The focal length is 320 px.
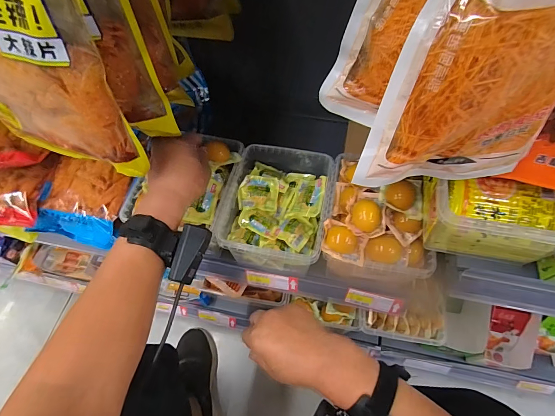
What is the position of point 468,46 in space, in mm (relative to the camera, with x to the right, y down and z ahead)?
(107, -90, 179)

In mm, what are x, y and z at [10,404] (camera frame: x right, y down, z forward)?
(-216, 160, 260)

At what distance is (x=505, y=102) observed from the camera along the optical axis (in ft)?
0.683

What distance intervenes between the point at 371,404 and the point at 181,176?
328 mm

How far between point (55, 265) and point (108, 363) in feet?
2.022

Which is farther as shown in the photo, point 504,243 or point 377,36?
point 504,243

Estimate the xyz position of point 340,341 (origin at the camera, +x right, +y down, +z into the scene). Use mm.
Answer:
(67, 143, 342)

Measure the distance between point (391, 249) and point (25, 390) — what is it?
0.419 meters

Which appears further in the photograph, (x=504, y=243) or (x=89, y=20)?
(x=504, y=243)

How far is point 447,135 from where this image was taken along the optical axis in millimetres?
225

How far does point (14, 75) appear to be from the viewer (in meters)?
0.300

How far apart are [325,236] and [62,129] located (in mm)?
337

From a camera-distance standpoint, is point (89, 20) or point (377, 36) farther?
point (89, 20)

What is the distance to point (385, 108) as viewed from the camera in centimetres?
22.7

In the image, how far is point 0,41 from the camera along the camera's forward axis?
278mm

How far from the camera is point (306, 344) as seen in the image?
34.4cm

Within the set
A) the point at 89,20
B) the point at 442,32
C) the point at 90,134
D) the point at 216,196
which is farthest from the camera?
the point at 216,196

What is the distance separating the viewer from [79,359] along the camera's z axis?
291 mm

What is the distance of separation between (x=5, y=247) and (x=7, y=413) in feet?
2.176

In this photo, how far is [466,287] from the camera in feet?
1.726

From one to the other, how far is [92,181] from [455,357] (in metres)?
0.774

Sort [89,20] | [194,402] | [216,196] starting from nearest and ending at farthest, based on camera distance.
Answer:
[89,20], [216,196], [194,402]

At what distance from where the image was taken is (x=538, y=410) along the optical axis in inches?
28.49
